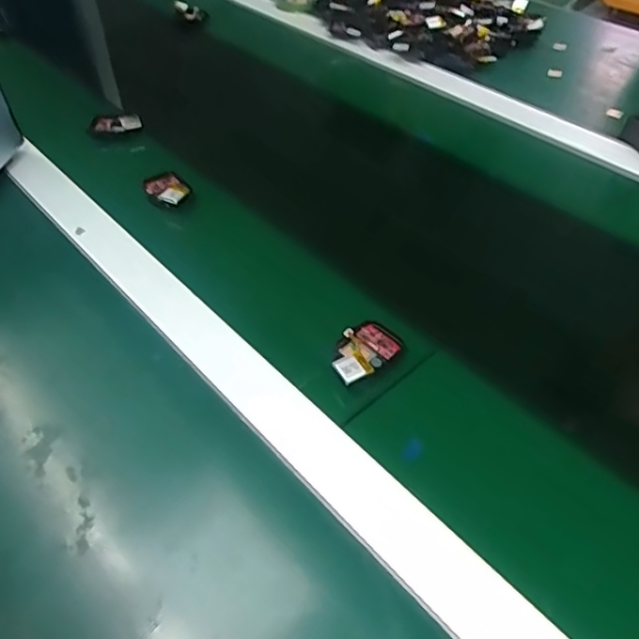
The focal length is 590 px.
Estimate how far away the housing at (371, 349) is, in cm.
40.1
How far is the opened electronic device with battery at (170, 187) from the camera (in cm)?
52.7
